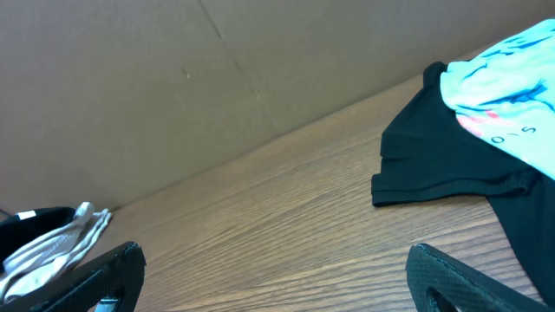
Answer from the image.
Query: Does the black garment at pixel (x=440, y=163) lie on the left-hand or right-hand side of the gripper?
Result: Horizontally, the black garment at pixel (x=440, y=163) is offset from the gripper to the right.
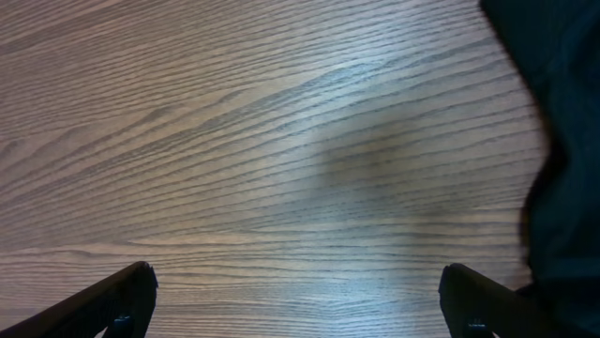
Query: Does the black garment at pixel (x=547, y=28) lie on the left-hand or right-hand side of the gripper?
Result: Horizontally, the black garment at pixel (x=547, y=28) is offset from the gripper to the right.
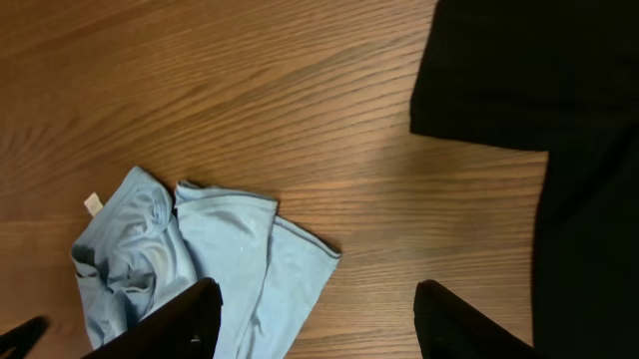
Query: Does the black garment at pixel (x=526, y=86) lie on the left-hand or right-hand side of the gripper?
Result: Horizontally, the black garment at pixel (x=526, y=86) is offset from the gripper to the right.
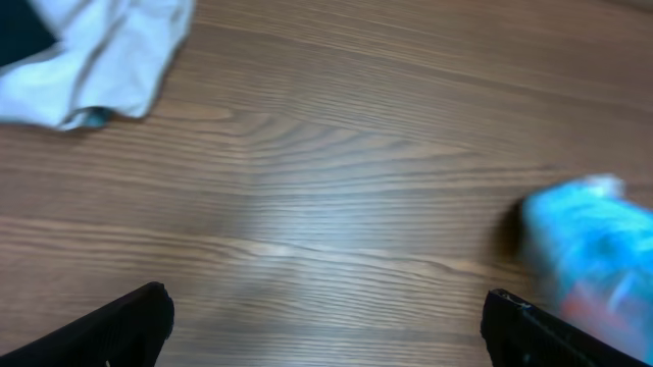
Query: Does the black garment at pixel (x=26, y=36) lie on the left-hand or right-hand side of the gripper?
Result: Horizontally, the black garment at pixel (x=26, y=36) is offset from the gripper to the left.
